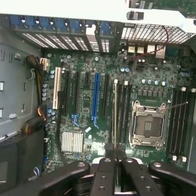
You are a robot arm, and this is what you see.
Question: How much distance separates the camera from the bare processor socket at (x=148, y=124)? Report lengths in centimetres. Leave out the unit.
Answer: 33.4

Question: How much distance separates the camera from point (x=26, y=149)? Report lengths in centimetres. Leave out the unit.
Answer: 26.2

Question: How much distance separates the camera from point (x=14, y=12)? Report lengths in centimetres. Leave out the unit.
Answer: 19.2

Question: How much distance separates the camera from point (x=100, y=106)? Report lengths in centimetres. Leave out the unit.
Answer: 34.2

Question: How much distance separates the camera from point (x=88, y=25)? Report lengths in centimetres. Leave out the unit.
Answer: 22.8

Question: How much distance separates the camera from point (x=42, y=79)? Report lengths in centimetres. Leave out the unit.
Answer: 34.4

